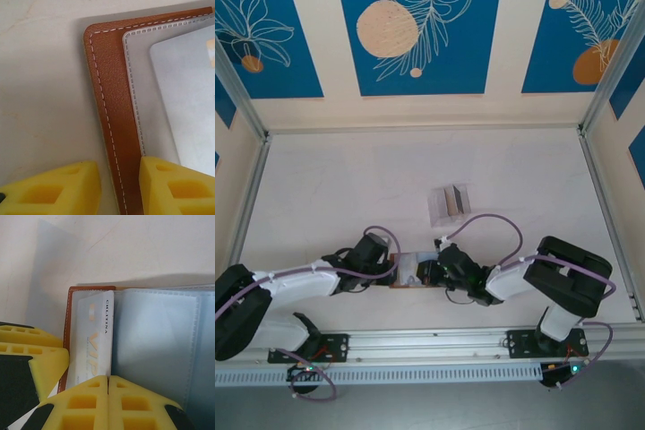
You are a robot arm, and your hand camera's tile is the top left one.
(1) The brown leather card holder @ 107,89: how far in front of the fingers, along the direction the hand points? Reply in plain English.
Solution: 6 millimetres in the pointing direction.
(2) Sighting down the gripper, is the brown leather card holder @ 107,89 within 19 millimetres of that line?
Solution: no
